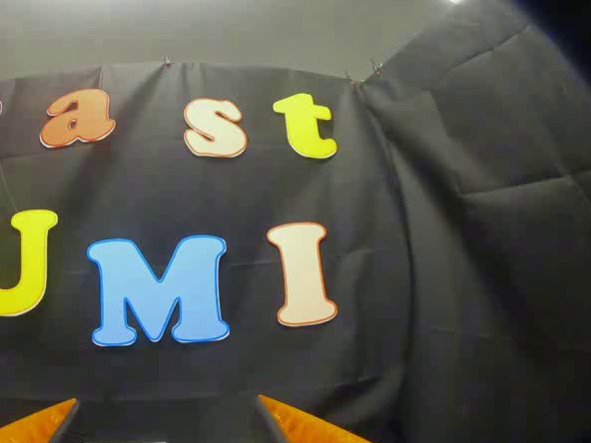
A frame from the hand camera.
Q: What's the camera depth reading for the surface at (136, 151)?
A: around 0.867 m
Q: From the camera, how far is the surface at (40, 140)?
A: around 0.772 m
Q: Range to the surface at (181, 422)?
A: around 0.672 m
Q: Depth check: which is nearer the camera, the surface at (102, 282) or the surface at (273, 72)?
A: the surface at (102, 282)
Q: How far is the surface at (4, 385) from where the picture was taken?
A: around 0.502 m
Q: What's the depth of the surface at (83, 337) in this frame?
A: around 0.646 m
